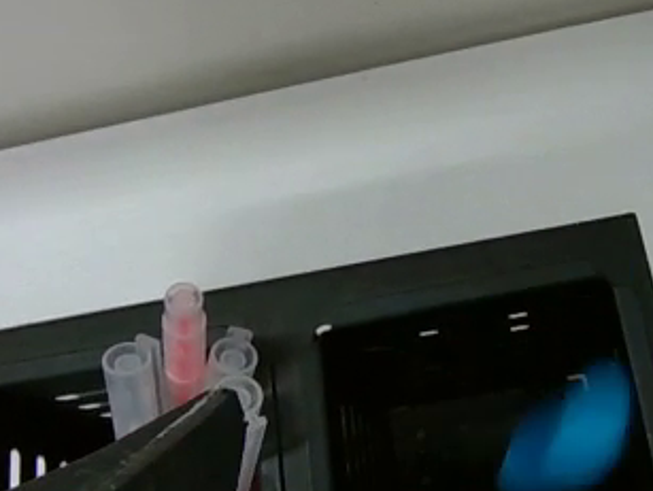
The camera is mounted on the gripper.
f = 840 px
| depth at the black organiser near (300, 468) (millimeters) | 200 |
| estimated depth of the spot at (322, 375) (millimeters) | 208 |
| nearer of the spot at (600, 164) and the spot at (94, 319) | spot at (94, 319) |
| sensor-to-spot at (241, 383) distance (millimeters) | 199 |
